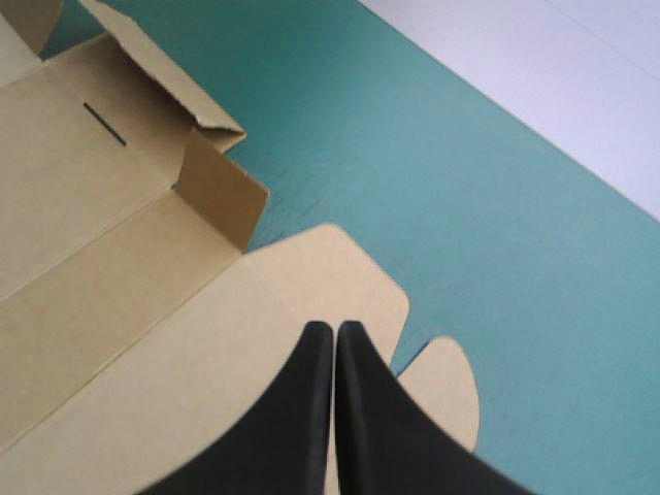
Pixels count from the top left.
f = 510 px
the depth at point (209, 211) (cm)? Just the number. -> 48.4
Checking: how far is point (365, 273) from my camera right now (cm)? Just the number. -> 51.8
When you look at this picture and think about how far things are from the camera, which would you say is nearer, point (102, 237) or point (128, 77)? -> point (102, 237)
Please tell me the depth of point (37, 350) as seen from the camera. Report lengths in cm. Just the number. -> 40.7
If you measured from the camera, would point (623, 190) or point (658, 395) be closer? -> point (658, 395)
